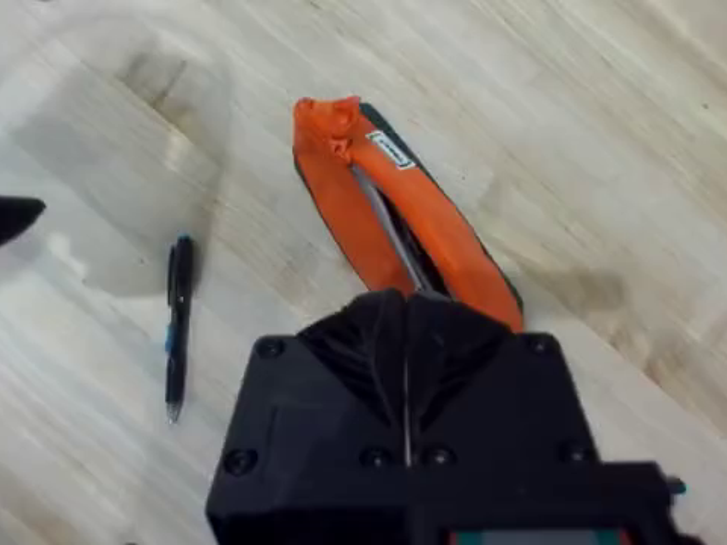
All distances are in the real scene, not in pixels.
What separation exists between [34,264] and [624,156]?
0.47m

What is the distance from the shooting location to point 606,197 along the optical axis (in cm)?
42.1

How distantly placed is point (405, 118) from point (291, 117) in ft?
0.29

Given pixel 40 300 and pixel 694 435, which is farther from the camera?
pixel 40 300

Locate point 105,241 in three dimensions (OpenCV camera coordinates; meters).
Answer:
(-0.203, -0.025, 0.451)

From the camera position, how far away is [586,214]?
42.2 centimetres

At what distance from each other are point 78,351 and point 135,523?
0.461 ft

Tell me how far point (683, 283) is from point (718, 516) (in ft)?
0.59

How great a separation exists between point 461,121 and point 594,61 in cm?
11.6

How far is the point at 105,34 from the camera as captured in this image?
0.46 m

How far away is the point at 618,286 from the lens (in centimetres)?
41.9

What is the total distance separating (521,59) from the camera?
42.8 centimetres

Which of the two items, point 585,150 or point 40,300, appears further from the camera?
point 40,300

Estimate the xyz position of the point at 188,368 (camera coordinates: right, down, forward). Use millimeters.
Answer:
(-136, 75, 444)

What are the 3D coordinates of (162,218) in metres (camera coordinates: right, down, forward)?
(-0.157, -0.043, 0.448)

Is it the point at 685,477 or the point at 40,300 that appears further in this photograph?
the point at 40,300

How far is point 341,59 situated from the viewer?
439 mm

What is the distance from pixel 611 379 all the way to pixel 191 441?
329 millimetres

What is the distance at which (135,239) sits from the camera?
1.475 feet

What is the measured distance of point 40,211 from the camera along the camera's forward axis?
0.28 meters

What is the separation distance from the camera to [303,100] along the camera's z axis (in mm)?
373
